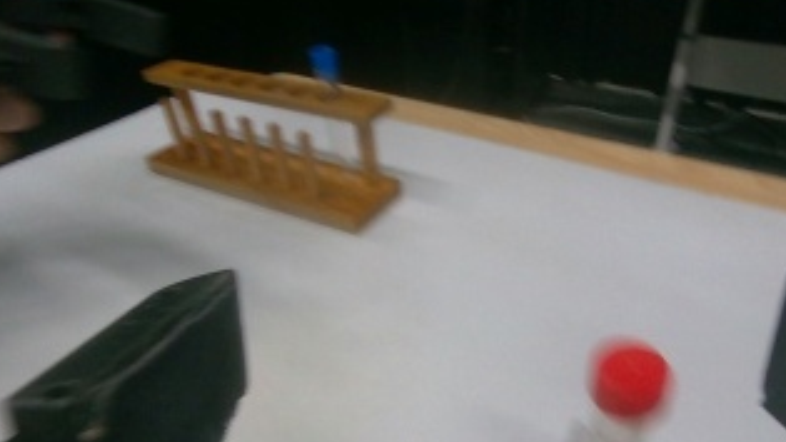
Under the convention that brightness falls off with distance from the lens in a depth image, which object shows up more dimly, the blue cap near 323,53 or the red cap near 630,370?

the blue cap

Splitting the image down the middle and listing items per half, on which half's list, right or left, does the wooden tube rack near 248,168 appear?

left

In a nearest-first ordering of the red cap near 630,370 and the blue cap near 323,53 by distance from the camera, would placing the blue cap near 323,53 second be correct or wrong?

correct

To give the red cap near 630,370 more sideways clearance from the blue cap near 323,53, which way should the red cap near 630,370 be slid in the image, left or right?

right

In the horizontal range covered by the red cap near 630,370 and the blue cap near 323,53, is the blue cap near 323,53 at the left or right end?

left

